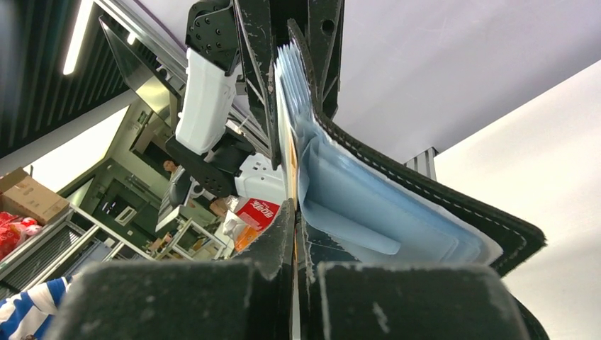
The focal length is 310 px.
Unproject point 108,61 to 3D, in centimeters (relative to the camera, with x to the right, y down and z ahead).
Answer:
(-224.9, -128.7, 357.9)

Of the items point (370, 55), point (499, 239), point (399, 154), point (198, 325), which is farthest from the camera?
point (399, 154)

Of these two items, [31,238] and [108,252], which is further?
[108,252]

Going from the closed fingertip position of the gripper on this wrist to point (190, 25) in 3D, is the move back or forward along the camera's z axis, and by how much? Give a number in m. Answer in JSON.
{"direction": "forward", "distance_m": 0.152}

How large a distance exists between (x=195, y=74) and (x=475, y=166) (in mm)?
486

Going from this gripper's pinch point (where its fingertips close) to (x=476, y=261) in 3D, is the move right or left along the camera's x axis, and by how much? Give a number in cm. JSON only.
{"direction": "right", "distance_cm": 5.8}

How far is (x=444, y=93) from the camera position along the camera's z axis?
62.8 centimetres

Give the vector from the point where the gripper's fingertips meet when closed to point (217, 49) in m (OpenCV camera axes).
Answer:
(-0.081, -0.140, 0.161)

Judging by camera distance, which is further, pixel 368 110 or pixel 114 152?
pixel 114 152

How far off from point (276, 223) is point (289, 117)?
0.139 ft

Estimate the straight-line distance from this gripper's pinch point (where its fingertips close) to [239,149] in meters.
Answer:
0.366

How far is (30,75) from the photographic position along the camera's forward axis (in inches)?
106.17

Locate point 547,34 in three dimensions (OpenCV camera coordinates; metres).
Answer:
(0.425, -0.234, 0.519)

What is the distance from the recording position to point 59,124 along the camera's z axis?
3.571 meters

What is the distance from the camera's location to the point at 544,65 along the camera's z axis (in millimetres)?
547

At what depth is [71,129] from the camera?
367.2cm

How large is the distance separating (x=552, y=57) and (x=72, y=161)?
480.2cm

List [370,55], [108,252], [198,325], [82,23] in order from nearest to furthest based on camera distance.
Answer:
1. [198,325]
2. [370,55]
3. [82,23]
4. [108,252]

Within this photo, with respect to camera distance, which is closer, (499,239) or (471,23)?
(499,239)

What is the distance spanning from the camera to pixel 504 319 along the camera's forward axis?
1.21 inches

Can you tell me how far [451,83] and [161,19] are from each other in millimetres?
654

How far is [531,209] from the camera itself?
1.324 ft

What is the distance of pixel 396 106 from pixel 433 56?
124 millimetres

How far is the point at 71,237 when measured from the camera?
307.4 centimetres

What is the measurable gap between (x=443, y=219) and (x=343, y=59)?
1.979ft

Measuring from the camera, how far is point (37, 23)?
238.8 cm

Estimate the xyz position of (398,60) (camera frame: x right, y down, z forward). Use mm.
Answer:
(200, -222, 613)
